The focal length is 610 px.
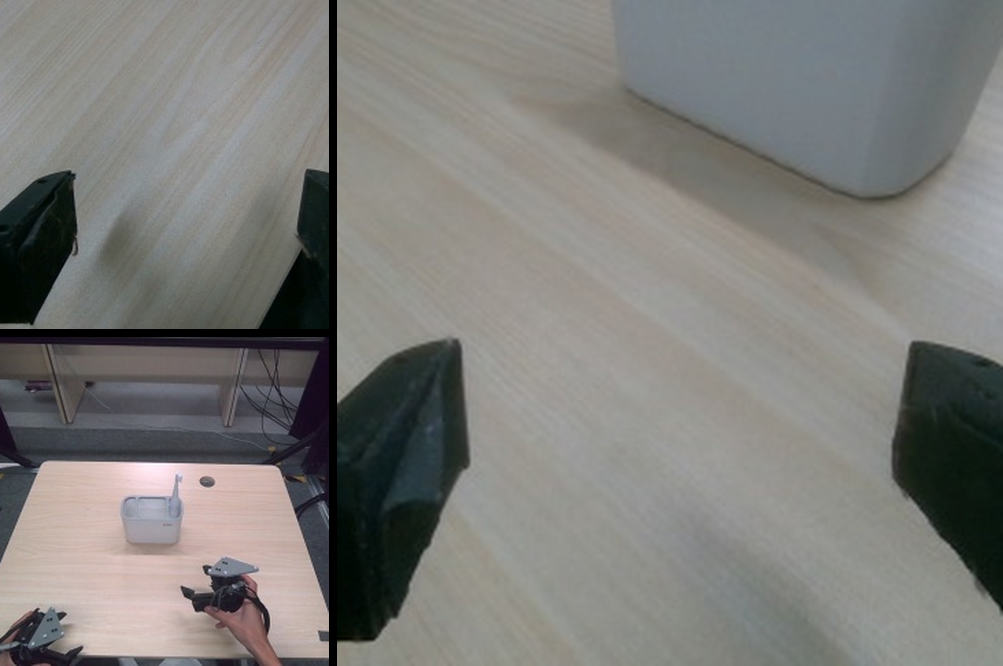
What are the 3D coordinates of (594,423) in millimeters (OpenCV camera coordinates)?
(-22, 26, 171)

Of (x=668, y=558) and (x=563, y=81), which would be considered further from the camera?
(x=563, y=81)

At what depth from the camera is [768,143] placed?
0.23m

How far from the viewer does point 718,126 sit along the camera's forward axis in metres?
0.24

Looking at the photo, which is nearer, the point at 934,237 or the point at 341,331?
the point at 341,331

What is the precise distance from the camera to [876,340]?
0.617 feet

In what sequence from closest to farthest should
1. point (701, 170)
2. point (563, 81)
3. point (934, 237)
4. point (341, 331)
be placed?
point (341, 331) < point (934, 237) < point (701, 170) < point (563, 81)

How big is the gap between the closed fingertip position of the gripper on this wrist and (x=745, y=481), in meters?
0.06

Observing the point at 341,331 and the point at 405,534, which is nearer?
the point at 405,534

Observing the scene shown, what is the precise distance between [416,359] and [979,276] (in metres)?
0.18

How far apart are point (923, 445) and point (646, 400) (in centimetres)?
9.4

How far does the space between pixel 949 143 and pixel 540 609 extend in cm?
20.3

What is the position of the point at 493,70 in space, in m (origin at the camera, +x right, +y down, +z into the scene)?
(-0.088, -0.131, 0.294)

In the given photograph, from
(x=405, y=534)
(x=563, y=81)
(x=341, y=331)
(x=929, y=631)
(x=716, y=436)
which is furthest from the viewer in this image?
(x=563, y=81)

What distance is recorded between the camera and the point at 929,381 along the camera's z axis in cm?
9.2

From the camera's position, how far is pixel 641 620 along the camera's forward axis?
13.9cm

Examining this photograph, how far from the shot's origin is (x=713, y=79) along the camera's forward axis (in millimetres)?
230

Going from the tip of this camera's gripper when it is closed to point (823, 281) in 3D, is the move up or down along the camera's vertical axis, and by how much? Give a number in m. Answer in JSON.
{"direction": "up", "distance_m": 0.023}

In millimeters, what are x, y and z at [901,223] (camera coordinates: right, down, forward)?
(81, -39, 219)

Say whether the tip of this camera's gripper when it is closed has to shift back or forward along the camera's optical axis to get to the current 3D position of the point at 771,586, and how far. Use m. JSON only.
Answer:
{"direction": "forward", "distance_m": 0.031}

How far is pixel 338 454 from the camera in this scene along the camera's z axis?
0.06m

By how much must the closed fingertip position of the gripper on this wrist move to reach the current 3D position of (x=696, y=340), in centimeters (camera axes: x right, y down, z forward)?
(0.8, -0.4, 7.6)

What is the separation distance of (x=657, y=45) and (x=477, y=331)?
0.14 metres

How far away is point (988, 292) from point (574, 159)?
0.523 feet

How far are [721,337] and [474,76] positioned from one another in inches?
7.83

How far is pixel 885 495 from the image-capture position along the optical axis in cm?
15.8

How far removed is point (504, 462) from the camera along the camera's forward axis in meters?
0.16
